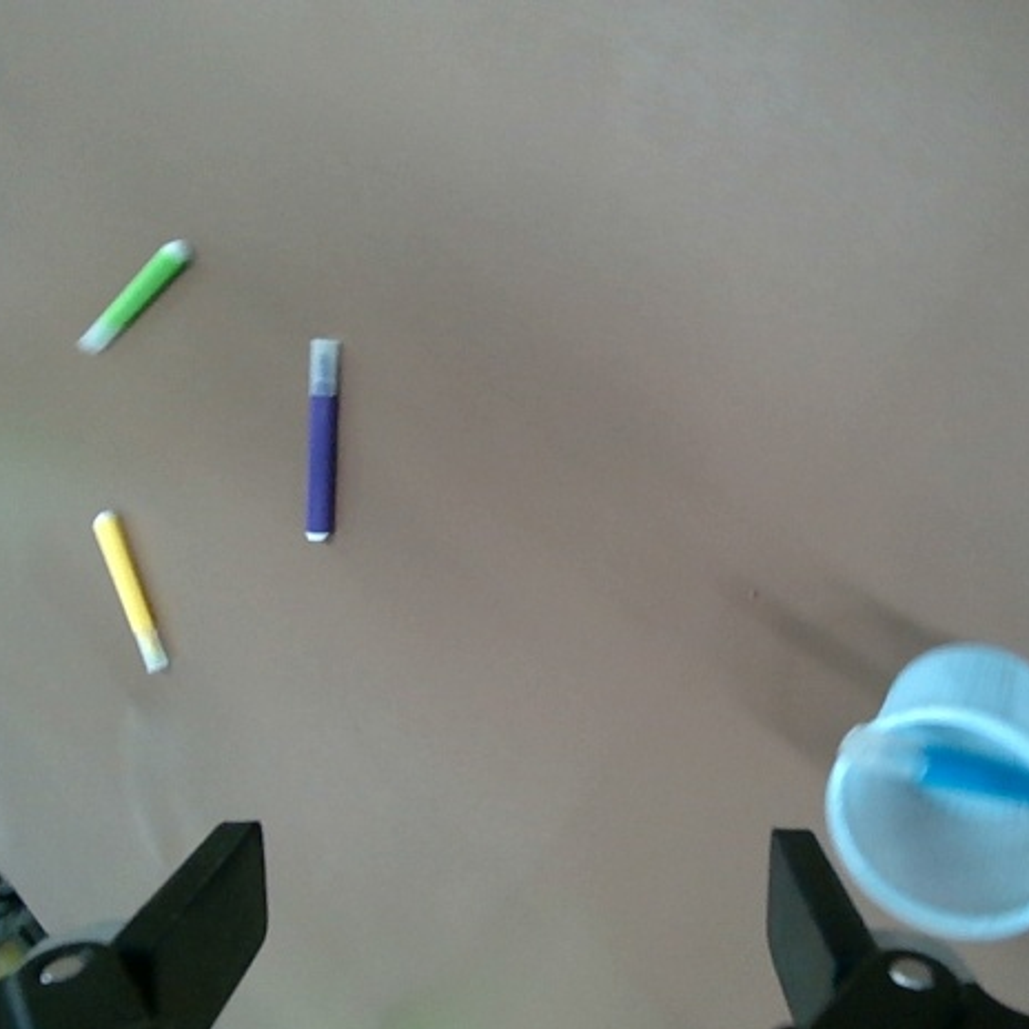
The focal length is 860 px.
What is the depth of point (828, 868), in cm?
13.1
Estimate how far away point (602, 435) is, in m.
0.466
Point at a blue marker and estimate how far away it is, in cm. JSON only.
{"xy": [322, 349], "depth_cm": 54.1}
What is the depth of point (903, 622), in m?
0.404
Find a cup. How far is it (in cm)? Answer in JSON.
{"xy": [959, 826], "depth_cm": 38.4}
